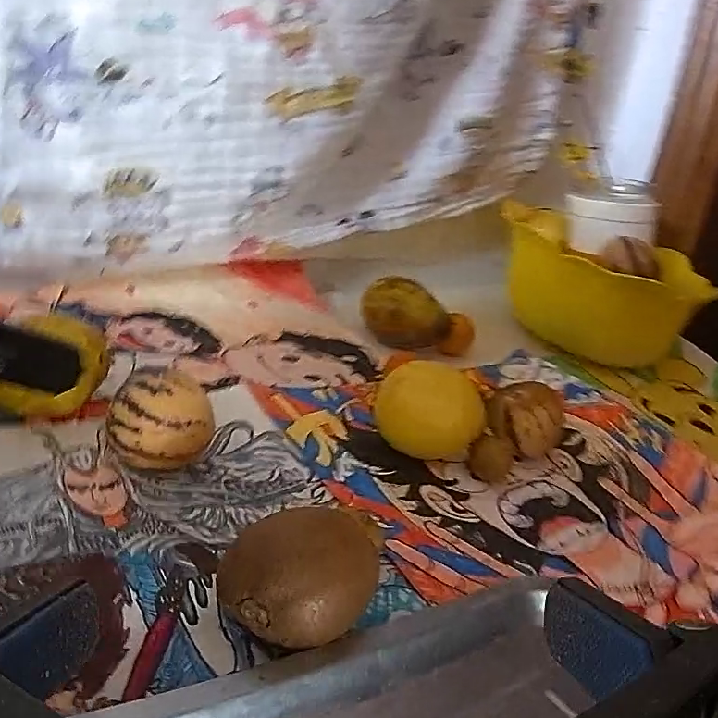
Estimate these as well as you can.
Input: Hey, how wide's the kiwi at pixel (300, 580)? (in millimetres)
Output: 60 millimetres.
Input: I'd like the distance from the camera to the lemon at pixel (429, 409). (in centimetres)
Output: 37.5 centimetres.
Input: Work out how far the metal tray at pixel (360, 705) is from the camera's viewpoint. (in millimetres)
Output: 241 millimetres.
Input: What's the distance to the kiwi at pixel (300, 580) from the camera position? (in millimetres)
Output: 245 millimetres.
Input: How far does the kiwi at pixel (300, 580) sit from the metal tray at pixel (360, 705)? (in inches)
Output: 2.1 inches.
